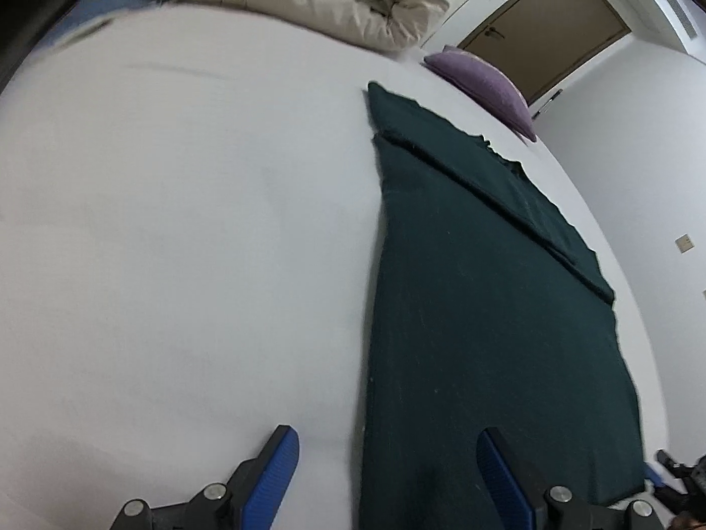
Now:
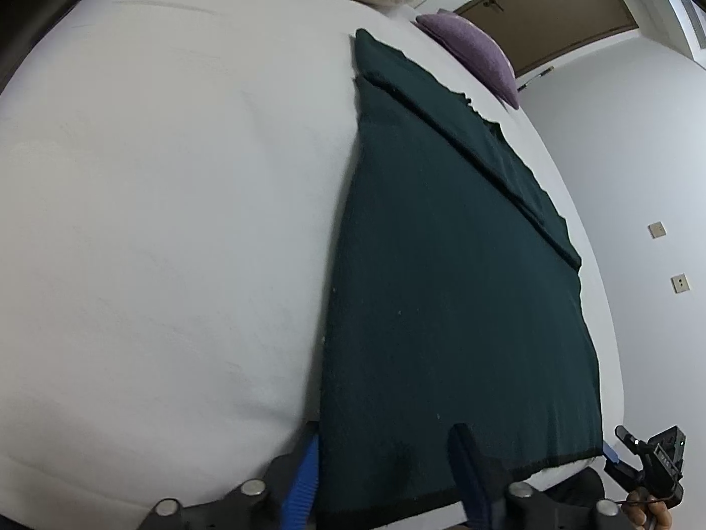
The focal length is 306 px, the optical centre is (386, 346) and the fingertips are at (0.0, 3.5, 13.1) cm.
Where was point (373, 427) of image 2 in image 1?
[411, 501]
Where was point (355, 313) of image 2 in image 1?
[391, 397]
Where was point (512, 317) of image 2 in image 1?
[549, 369]
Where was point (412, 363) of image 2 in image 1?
[450, 434]
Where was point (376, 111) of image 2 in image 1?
[398, 174]
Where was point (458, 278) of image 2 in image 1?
[493, 338]
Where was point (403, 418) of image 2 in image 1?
[441, 488]
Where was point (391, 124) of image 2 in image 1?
[415, 188]
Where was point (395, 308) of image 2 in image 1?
[431, 386]
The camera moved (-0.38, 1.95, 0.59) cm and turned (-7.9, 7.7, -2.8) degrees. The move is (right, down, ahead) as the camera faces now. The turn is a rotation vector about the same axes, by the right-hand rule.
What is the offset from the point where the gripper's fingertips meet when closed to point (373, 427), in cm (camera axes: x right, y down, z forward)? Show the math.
Same point in image 1: (411, 501)
Lens distortion: too large to triangulate
Depth by eye ≈ 12.4 cm
Right of the camera = (x - centre x) * depth / focal length = (373 - 386) * 12.4 / 306 = -0.5 cm
Down from the camera = (y - centre y) * depth / focal length = (427 - 346) * 12.4 / 306 = 3.3 cm
Offset = (right, down, depth) - fingertips = (-0.5, 3.3, 12.4) - (0.0, 3.5, 13.1) = (-0.5, -0.2, -0.7) cm
Would closing now pinch that exact spot? yes
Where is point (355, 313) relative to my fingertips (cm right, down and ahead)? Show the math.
Same point in image 1: (391, 397)
Lens distortion: small
Without the rotation = (391, 397) rotated by (7.9, -7.7, 2.8) degrees = (348, 354)
Parallax in y = 354 - 313 = 41 px
Pixels from centre = 354 - 346 = 8 px
Depth = (focal length * move down - pixels from centre * move ahead) / parallax = (306 * 1.95 - 8 * 0.59) / 41 = (596.7 - 4.72) / 41 = 591.98 / 41 = 14.4 cm
Right of the camera = (x - centre x) * depth / focal length = (355 - 386) * 14.4 / 306 = -1.5 cm
Down from the camera = (y - centre y) * depth / focal length = (313 - 346) * 14.4 / 306 = -1.6 cm
Offset = (right, down, depth) - fingertips = (-1.5, -1.6, 14.4) - (0.0, 3.5, 13.1) = (-1.5, -5.1, 1.3) cm
Would closing now pinch that exact spot? no
